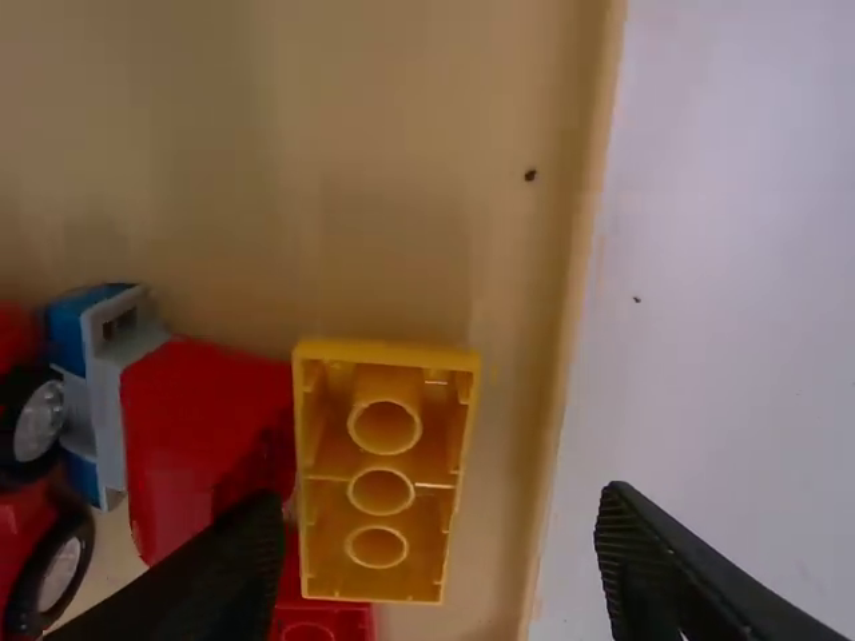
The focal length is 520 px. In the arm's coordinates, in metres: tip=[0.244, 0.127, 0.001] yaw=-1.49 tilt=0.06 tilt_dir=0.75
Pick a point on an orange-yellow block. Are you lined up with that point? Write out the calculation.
Orange-yellow block: pixel (381, 489)
Spot straight below the gripper: (443, 484)
Gap right in the picture ≈ -0.012 m
Gap up in the picture ≈ -0.004 m
Picture right, in the arm's axes = (cos(yaw), sin(yaw)) = (cos(-1.49), sin(-1.49)) = (0.081, -0.997)
Picture up, in the arm's axes = (-sin(yaw), cos(yaw)) = (0.997, 0.081)
Move = gap right × picture right + gap up × picture up = -0.012 × (0.081, -0.997) + (-0.004) × (0.997, 0.081) = (-0.005, 0.012) m
Target = tip + move = (0.244, 0.127) + (-0.005, 0.012) = (0.239, 0.139) m
Length of the move = √((-0.005)² + 0.012²) = 0.013 m
Lined up (within 0.02 m)? 0.013 < 0.02, so yes
